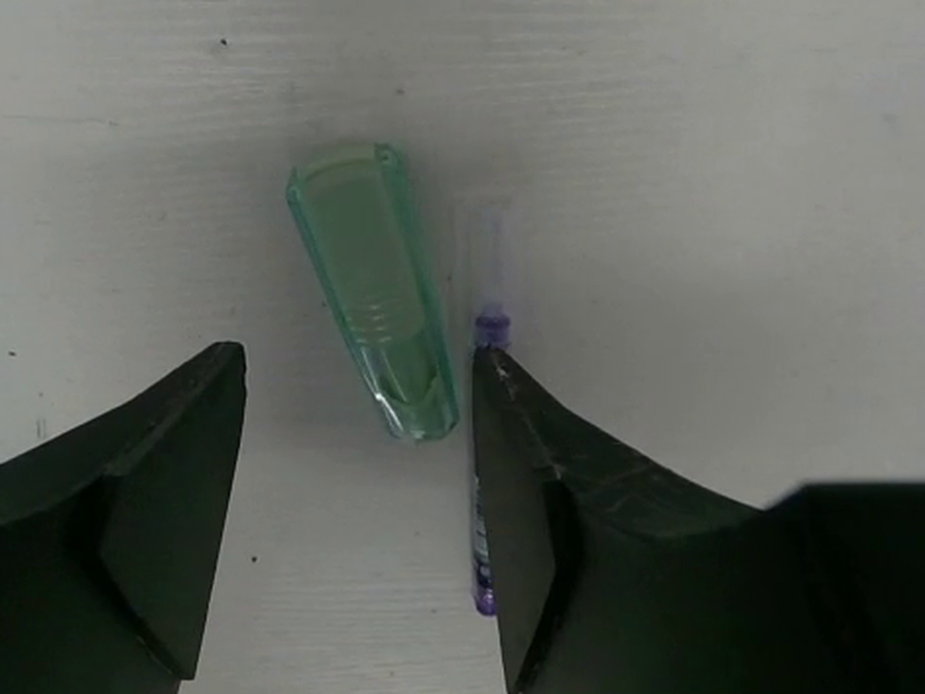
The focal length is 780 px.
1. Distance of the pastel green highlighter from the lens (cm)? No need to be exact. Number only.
17
